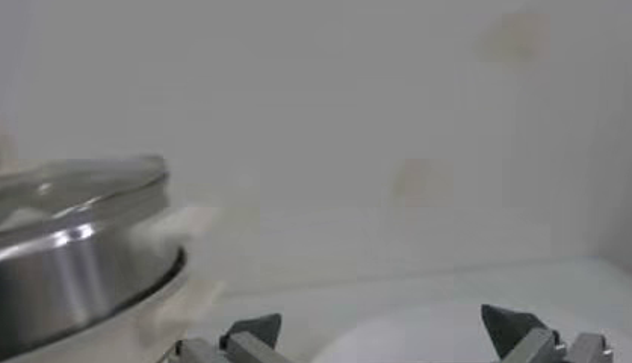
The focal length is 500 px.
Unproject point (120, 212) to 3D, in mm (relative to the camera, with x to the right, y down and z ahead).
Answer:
(-132, 21, 351)

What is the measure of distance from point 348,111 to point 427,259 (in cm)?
23.9

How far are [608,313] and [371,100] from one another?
0.389 meters

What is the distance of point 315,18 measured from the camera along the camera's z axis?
25.74 inches

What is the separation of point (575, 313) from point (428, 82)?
13.42 inches

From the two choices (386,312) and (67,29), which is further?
(67,29)

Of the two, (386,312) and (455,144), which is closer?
(386,312)

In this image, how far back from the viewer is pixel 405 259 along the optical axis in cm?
70.8

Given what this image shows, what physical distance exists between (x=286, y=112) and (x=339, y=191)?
5.05 inches

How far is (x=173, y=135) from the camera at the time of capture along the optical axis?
2.260 feet

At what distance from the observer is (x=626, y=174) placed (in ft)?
2.205

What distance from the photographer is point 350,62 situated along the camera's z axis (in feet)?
2.171

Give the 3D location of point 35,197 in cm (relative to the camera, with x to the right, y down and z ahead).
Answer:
(-19.4, 1.1, 36.2)

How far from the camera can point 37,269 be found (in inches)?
11.79

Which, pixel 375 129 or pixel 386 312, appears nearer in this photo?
pixel 386 312

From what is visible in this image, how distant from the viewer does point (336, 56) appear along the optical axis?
66.1cm

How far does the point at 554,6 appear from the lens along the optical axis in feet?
2.089

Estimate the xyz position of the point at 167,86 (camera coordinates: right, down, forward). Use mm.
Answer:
(-193, -123, 678)

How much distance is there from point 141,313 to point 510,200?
522mm

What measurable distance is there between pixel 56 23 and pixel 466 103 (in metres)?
0.539

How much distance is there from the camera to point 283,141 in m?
0.685
